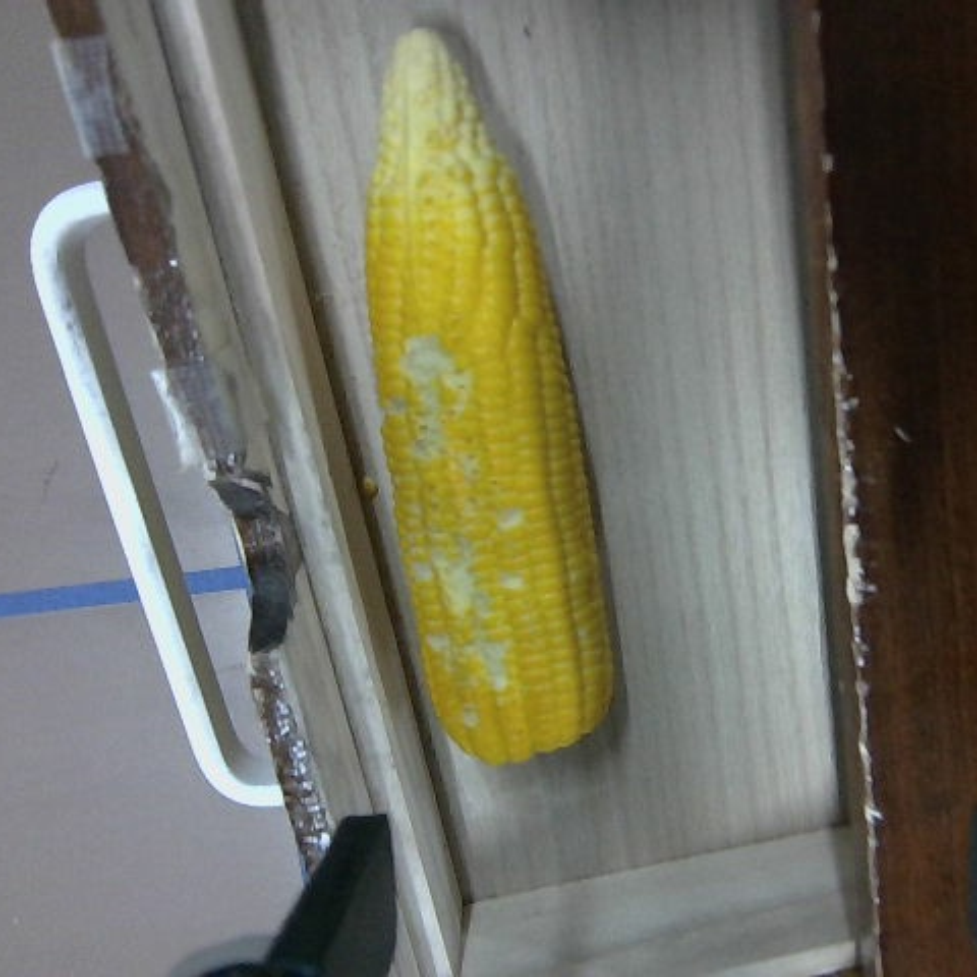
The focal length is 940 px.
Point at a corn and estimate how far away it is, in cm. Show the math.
Pixel: (475, 385)
Endpoints: (384, 408), (569, 380)
Size in the image = √((569 - 384)² + (408 - 380)²) = 187 px
True size ≈ 4.5 cm
Depth = focal length · true size / size in the image = 940 · 4.5 / 187 = 22.6 cm
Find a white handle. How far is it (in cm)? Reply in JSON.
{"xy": [68, 306], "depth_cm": 22.6}
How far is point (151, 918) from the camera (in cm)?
43.2
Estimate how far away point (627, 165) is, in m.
0.24
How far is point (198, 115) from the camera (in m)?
0.19
